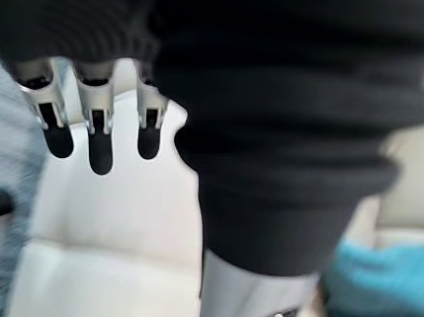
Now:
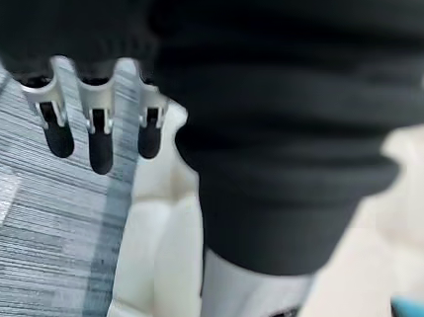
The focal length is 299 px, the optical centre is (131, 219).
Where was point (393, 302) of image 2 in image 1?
hidden
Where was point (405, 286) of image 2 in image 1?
hidden
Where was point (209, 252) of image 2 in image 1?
on the gripper
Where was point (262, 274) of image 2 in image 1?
on the gripper
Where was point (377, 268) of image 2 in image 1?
hidden
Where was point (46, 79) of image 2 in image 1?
on the gripper
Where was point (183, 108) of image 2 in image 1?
on the gripper
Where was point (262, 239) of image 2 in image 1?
on the gripper
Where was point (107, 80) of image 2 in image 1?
on the gripper
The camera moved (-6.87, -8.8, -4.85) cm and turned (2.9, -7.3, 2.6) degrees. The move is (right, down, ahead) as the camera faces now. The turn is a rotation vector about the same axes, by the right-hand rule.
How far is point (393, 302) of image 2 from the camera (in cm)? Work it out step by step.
Same point in image 1: hidden, so can't triangulate
Depth by eye ~ 43.3 cm
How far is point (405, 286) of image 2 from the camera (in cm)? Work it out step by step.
Same point in image 1: hidden, so can't triangulate
Depth by eye ~ 45.8 cm
